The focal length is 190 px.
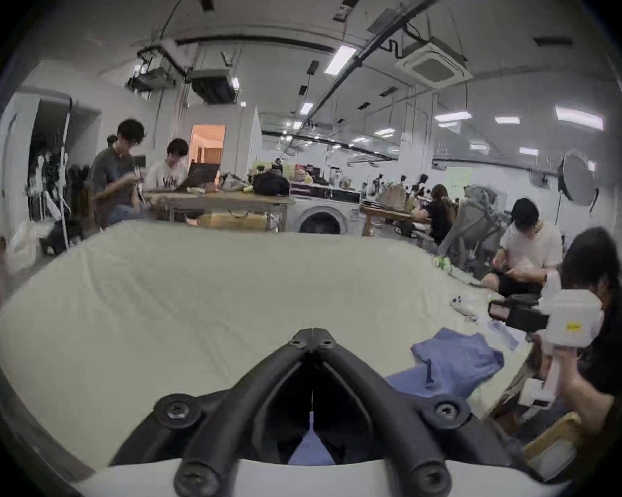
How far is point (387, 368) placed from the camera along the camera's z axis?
322 millimetres

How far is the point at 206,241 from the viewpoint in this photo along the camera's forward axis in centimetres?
78.5

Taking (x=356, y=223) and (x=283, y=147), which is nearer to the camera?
(x=356, y=223)

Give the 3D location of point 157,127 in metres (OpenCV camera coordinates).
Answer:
(-4.412, -3.437, 3.690)

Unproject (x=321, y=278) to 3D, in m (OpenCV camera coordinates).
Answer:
(0.036, 0.101, 0.648)

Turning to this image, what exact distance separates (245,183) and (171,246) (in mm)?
855

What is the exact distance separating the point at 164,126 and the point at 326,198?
229.01 inches

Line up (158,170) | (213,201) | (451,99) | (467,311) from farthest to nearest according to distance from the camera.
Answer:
1. (451,99)
2. (158,170)
3. (213,201)
4. (467,311)

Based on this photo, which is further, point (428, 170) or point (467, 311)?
point (428, 170)

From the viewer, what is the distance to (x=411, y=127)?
5457 mm

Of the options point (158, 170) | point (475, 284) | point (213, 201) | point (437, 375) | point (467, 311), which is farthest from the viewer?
point (158, 170)

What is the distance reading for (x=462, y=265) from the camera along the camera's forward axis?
123.2cm

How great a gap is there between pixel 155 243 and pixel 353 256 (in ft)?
2.911

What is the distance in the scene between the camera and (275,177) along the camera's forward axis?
4.230 feet

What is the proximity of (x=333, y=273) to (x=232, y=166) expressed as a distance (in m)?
5.976

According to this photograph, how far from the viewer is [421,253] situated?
3.698 ft

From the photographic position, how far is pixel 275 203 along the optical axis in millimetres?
1210

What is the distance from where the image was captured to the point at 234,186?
130.4 centimetres

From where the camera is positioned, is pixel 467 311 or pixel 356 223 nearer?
pixel 467 311

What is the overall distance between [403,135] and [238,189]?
7.068m

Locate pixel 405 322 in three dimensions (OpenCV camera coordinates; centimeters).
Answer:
(25.7, 20.3, 47.0)

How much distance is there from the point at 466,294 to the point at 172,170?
2.309 metres

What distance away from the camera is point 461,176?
4004 millimetres
